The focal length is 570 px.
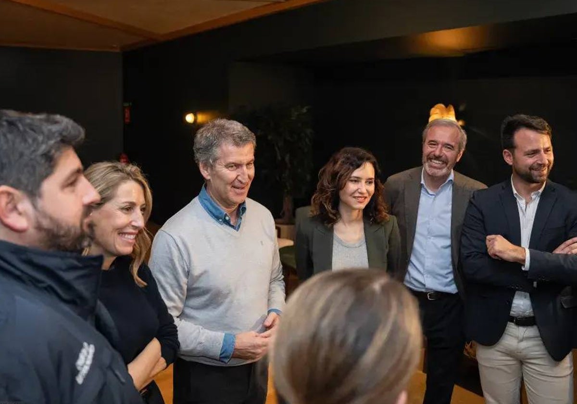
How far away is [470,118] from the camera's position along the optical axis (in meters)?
6.49

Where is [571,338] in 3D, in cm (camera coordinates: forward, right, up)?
(253, 126, -61)

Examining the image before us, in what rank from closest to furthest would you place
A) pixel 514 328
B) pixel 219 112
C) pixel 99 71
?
pixel 514 328 < pixel 219 112 < pixel 99 71

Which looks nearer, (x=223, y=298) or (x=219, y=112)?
(x=223, y=298)

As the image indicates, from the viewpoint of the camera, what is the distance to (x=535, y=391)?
8.40 ft

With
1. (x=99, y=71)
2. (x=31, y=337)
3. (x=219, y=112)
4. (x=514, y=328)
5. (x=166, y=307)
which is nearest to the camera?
(x=31, y=337)

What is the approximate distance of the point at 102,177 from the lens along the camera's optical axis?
5.93 feet

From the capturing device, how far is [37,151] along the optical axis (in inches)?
47.6

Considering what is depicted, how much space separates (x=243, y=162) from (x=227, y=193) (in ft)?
0.44

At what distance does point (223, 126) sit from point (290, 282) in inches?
184

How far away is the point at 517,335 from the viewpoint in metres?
2.54

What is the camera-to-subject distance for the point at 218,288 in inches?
83.4

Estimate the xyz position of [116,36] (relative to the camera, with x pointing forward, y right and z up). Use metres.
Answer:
(9.16, -2.76, 2.66)

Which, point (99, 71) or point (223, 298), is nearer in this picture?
point (223, 298)

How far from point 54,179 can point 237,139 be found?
1.03 m

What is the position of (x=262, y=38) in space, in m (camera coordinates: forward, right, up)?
(7.20, -0.33, 2.06)

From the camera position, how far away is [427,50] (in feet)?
20.5

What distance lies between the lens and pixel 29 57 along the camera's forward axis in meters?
10.3

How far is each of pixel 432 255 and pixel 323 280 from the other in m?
2.06

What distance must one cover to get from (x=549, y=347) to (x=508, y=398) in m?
0.34

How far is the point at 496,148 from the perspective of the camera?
6.28 m

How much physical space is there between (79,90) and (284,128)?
5.30 m

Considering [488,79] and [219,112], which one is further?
[219,112]
